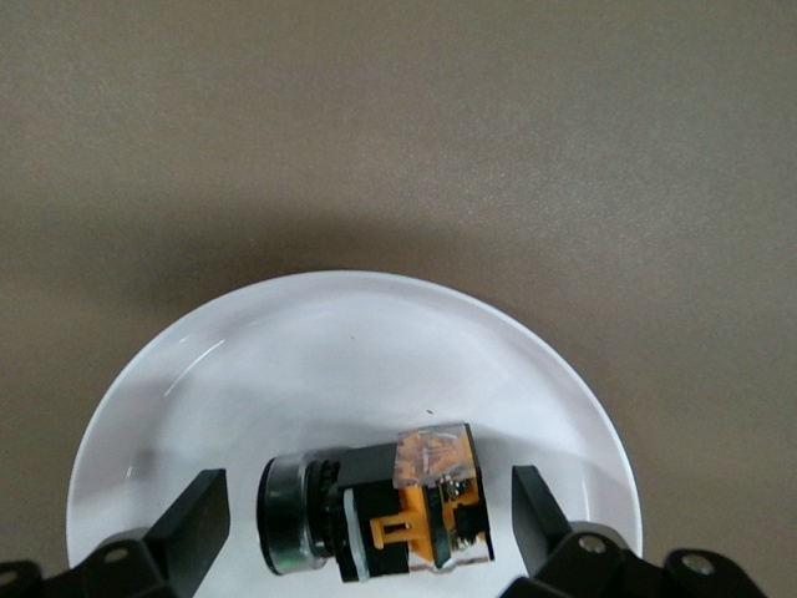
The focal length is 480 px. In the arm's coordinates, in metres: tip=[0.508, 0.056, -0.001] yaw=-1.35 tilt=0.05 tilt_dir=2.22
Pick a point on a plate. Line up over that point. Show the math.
Plate: at (316, 360)
Where the gripper would land: (369, 476)
Gap right in the image: about -0.017 m
Gap up in the image: about 0.040 m
Image right, in the arm's axes = (cos(yaw), sin(yaw)) = (cos(-1.35), sin(-1.35)) = (0.219, -0.976)
Image up, in the arm's axes = (-sin(yaw), cos(yaw)) = (0.976, 0.219)
Move = gap right * image right + gap up * image up = -0.017 * (0.219, -0.976) + 0.040 * (0.976, 0.219) = (0.035, 0.025) m
Goal = tip + move = (0.508, 0.056) + (0.035, 0.025) = (0.543, 0.081) m
Length of the move = sqrt(0.035^2 + 0.025^2) = 0.043 m
Lined up to begin with (within 0.02 m)? 0.043 >= 0.02, so no
